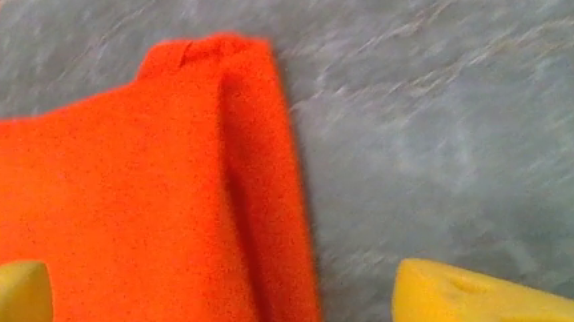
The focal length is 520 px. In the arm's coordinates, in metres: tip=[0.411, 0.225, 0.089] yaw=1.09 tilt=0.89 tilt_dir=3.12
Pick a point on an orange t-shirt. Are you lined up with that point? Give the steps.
Orange t-shirt: pixel (96, 228)
Where the gripper would land, going straight down: (334, 275)
Gap right in the picture ~ -0.062 m
Gap up in the picture ~ 0.013 m
Picture right, in the arm's axes = (cos(yaw), sin(yaw)) = (cos(1.09), sin(1.09)) = (0.462, 0.887)
Picture up, in the arm's axes = (-sin(yaw), cos(yaw)) = (-0.887, 0.462)
Move = gap right * picture right + gap up * picture up = -0.062 * (0.462, 0.887) + 0.013 * (-0.887, 0.462) = (-0.040, -0.049) m
Target = tip + move = (0.411, 0.225) + (-0.040, -0.049) = (0.371, 0.176) m
Length of the move = sqrt((-0.040)**2 + (-0.049)**2) = 0.063 m
Lined up (within 0.02 m)? 0.063 >= 0.02, so no
